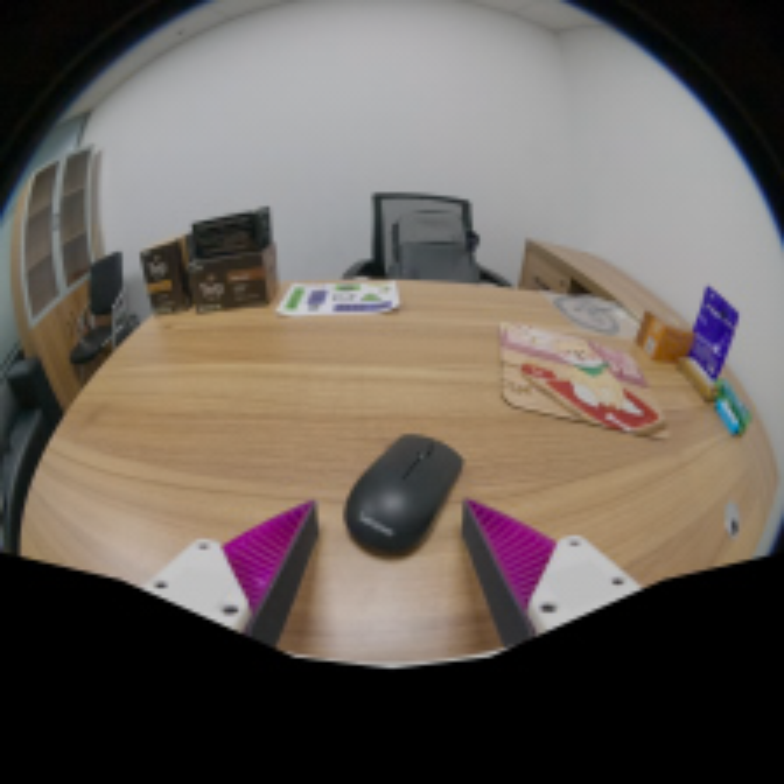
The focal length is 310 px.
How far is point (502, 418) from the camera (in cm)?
29.3
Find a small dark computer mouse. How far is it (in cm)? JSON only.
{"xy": [393, 505], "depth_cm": 18.3}
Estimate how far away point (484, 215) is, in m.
1.452
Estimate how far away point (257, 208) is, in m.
0.398
